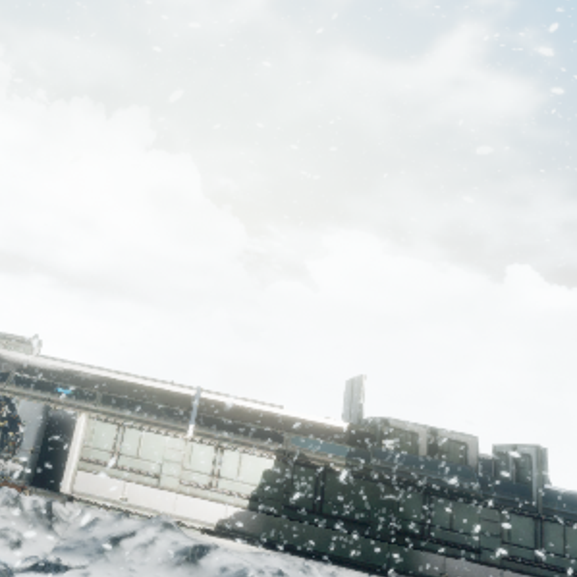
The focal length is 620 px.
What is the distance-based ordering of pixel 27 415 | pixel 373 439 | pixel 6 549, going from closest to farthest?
pixel 6 549, pixel 27 415, pixel 373 439

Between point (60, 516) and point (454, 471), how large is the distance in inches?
530

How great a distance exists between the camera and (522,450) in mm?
26234

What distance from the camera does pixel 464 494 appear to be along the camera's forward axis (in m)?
24.5

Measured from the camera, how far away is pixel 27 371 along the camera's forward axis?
2481 centimetres

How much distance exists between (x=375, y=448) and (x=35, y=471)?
12.2m

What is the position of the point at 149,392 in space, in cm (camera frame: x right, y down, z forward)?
(-592, 426, 2567)

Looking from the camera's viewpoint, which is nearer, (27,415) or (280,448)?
(27,415)

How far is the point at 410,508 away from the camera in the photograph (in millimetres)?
23776

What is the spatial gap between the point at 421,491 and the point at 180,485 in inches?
325

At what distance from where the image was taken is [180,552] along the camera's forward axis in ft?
61.0

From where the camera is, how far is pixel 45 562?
16087mm

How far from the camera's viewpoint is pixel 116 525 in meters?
19.8

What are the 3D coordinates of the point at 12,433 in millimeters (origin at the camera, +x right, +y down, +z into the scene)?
(-13183, 6904, 28579)

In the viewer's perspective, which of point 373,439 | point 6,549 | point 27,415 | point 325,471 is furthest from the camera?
point 373,439

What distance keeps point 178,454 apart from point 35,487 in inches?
203

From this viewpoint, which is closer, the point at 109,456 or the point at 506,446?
the point at 109,456

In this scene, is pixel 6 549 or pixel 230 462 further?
pixel 230 462

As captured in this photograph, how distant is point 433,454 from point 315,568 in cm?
684

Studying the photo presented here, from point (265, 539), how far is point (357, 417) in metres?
8.66

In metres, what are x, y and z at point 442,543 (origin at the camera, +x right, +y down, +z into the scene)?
(4.64, 8.22, 23.70)

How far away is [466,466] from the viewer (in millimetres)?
24711

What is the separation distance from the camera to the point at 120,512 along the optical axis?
22231 mm
